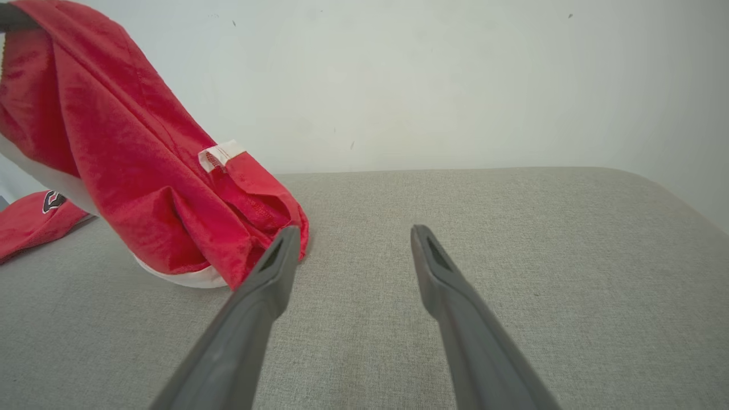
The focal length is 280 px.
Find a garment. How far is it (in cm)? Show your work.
Location: (142, 171)
Endpoints: (88, 212), (177, 100)
Size in pixels = √((177 − 88)² + (212 − 100)²) = 143 px
Physical size ≈ 11.5 cm
Depth = focal length × physical size / size in pixels = 280 × 11.5 / 143 = 22.5 cm
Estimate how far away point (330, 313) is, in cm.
23.5
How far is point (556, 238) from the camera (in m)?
0.28
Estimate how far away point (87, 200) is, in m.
0.21
